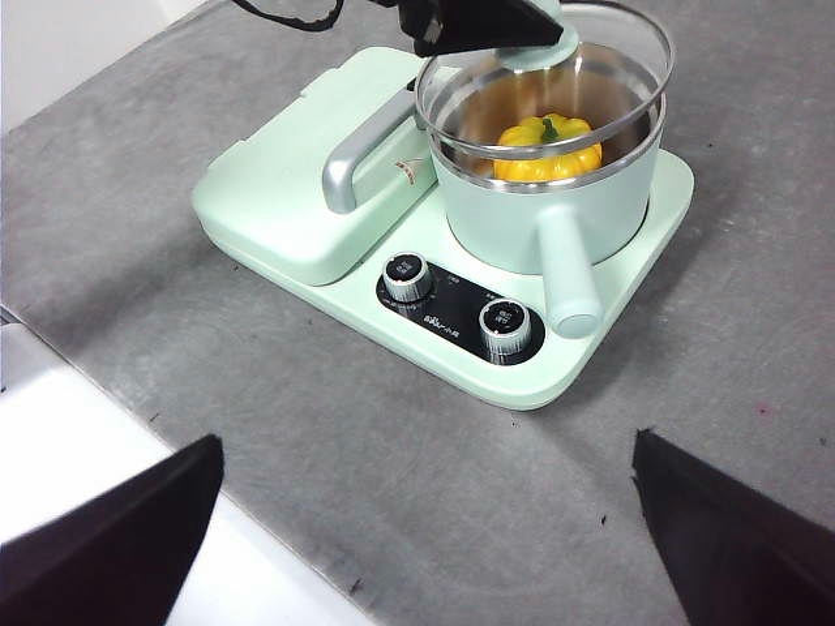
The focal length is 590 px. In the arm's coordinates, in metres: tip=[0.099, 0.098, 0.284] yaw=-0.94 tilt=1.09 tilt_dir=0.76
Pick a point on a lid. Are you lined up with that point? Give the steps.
Lid: at (476, 94)
Spot straight below the gripper: below the image
Offset right in the image ≈ 0.007 m
Offset up in the image ≈ 0.338 m
Image right, in the arm's axes = (cos(yaw), sin(yaw)) = (cos(-0.94), sin(-0.94)) = (0.590, -0.808)
Image up, in the arm's axes = (-sin(yaw), cos(yaw)) = (0.808, 0.590)
Move = offset right × image right + offset up × image up = 0.007 × (0.590, -0.808) + 0.338 × (0.808, 0.590) = (0.277, 0.194) m
Goal = tip + move = (0.099, 0.098) + (0.277, 0.194) = (0.376, 0.292) m
Distance to move = √(0.277² + 0.194²) = 0.338 m
Lined up (within 0.02 m)? 0.338 ≥ 0.02, so no
